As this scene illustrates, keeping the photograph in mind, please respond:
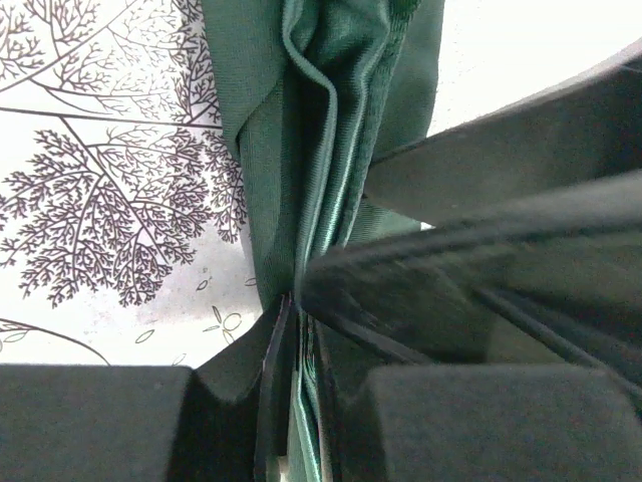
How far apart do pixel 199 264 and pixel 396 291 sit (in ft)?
0.220

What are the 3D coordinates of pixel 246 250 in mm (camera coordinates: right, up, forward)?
(-24, -3, 135)

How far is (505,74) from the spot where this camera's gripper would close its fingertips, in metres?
0.156

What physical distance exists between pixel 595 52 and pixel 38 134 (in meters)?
0.327

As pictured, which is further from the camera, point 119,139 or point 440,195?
point 440,195

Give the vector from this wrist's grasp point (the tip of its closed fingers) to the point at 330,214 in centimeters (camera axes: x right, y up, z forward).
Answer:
(1.0, 2.8, -2.5)

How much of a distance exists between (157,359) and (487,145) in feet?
0.370

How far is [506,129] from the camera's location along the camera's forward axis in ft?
0.390

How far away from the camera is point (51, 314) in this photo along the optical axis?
10.0 cm

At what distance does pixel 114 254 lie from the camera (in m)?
0.106

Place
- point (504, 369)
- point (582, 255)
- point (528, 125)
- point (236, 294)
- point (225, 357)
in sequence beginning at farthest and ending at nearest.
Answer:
point (236, 294), point (528, 125), point (225, 357), point (582, 255), point (504, 369)

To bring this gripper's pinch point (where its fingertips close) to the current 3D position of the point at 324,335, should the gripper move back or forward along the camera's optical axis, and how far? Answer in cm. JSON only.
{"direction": "back", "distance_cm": 4.6}

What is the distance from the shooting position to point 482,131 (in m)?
0.121

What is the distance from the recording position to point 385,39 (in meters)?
0.112

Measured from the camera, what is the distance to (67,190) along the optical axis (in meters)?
0.094

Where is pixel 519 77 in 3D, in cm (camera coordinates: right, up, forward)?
(10.2, 8.4, 22.6)

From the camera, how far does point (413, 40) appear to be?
141 mm

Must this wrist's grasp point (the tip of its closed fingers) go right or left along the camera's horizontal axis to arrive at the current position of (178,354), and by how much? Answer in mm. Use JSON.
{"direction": "left", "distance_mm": 36}

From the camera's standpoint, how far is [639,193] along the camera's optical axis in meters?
0.062

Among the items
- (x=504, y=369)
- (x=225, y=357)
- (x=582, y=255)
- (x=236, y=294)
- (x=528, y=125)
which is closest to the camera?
(x=504, y=369)

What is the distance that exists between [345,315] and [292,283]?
1.80 inches

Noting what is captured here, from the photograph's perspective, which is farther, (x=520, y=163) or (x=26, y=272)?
(x=520, y=163)

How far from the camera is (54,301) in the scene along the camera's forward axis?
99 millimetres

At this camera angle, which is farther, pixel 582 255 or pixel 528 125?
pixel 528 125

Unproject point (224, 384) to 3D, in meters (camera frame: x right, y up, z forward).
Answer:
(-0.017, -0.024, 0.072)

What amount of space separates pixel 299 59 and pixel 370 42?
0.76 inches

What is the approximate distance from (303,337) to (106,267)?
0.188 ft
